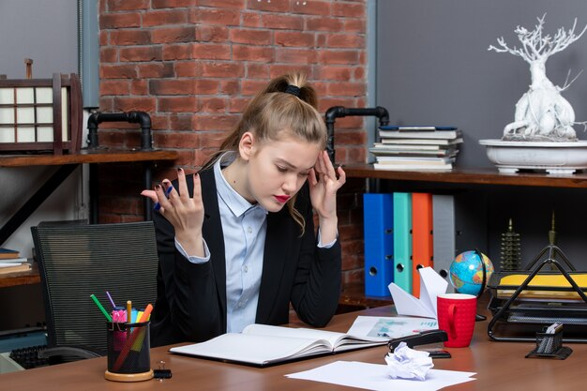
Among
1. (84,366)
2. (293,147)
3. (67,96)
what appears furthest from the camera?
(67,96)

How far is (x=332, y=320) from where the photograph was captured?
8.17 ft

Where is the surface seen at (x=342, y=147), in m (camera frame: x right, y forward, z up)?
(0.20, 3.94, 0.19)

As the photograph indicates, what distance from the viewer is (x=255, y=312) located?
2.51 m

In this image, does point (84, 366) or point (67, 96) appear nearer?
point (84, 366)

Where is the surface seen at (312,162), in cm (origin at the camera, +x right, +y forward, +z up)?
(5, 236, 8)

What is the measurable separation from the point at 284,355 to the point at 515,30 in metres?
2.08

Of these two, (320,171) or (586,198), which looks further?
(586,198)

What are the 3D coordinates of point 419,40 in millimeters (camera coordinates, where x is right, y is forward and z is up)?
(506, 3875, 620)

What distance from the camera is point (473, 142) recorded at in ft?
12.2

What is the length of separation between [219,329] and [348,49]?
74.1 inches

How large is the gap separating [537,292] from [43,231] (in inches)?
49.7

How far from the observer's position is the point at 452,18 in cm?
377

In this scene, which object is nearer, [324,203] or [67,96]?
[324,203]

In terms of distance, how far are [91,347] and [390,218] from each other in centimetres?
158

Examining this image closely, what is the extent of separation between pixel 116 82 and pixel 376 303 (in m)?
1.30

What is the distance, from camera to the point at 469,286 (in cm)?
241

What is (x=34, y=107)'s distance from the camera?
10.5 feet

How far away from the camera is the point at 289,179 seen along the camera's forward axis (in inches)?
91.6

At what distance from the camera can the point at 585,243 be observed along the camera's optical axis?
344 centimetres

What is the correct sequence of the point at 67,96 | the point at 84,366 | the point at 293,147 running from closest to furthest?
the point at 84,366
the point at 293,147
the point at 67,96

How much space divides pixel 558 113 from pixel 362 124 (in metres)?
0.98

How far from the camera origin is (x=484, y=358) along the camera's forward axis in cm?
199
